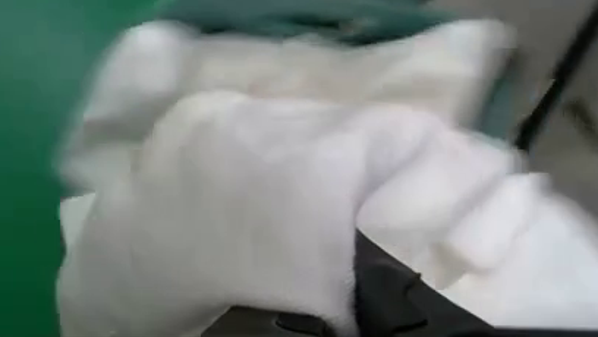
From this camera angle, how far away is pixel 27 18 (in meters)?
0.269

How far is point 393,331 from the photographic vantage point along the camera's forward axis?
0.201 ft

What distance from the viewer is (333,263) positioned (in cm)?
8.4

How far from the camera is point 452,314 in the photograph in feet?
0.216

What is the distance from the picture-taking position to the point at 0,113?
0.263 m

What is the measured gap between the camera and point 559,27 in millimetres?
1529

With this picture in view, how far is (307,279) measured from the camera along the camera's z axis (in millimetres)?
76

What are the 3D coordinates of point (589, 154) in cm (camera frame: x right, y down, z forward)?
(92.2, -4.5, 154.6)

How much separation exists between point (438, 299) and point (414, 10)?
176 millimetres

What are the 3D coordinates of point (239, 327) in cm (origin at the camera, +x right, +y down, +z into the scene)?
(-0.8, 2.0, 6.0)

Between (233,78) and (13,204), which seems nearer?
(233,78)

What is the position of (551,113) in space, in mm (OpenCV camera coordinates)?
(780, -171, 1499)

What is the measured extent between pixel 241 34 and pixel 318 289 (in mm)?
154

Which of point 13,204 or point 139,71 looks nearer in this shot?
point 139,71

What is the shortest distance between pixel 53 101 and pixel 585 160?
1.643 m

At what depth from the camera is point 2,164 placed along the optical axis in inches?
10.34

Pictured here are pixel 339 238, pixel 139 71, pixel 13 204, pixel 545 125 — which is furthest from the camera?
pixel 545 125

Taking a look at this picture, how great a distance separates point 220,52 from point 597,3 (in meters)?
1.801

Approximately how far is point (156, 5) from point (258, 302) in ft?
0.893

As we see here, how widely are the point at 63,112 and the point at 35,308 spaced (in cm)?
11.5

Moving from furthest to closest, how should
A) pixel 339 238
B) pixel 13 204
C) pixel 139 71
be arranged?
pixel 13 204 → pixel 139 71 → pixel 339 238

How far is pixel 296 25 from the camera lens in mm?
209
